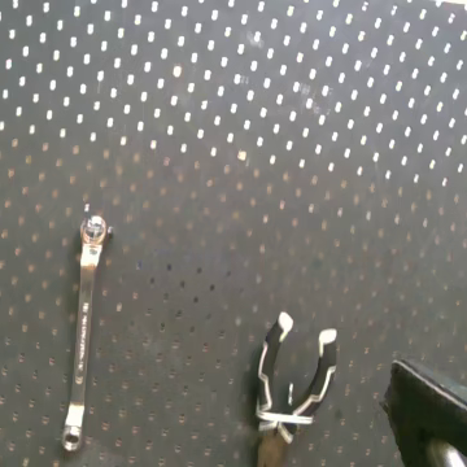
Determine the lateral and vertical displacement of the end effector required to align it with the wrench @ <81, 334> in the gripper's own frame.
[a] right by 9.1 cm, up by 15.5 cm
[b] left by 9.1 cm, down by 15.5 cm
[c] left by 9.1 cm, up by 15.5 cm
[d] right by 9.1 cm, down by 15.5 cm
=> b
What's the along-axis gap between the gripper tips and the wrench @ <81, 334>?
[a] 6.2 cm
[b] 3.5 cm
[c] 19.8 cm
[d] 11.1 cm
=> c
